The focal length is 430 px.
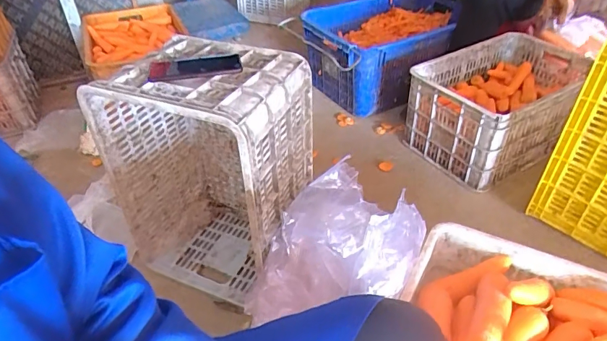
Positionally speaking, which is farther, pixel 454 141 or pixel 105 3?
pixel 105 3

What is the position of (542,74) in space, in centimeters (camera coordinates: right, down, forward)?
(82.1, -32.9, 147.1)

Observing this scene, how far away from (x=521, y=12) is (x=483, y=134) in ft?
2.451

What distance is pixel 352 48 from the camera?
1.423 meters

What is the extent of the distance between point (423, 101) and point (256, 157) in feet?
2.513

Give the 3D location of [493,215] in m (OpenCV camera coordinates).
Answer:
(0.539, 0.128, 1.217)

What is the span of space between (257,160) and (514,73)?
3.930 ft

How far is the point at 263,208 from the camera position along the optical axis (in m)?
0.821

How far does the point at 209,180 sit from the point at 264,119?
505mm

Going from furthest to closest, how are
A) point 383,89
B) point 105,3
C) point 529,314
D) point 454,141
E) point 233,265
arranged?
point 105,3
point 383,89
point 454,141
point 233,265
point 529,314

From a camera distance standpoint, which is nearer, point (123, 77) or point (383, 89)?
point (123, 77)

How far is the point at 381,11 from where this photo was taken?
1694 millimetres

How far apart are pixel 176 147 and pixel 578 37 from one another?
1320 mm

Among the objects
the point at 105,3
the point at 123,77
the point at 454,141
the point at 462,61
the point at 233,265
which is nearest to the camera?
the point at 123,77

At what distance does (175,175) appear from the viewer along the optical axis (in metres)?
1.074

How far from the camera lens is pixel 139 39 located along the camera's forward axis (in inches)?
63.31

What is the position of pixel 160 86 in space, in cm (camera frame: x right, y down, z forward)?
(-25.6, -15.0, 76.4)

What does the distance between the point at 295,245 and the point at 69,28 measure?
151.5 cm

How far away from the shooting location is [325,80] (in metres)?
1.621

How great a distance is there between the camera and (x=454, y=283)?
2.467 ft

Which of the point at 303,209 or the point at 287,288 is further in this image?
the point at 303,209

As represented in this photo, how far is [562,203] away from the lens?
43.53 inches

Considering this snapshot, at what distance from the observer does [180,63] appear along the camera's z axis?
33.42 inches
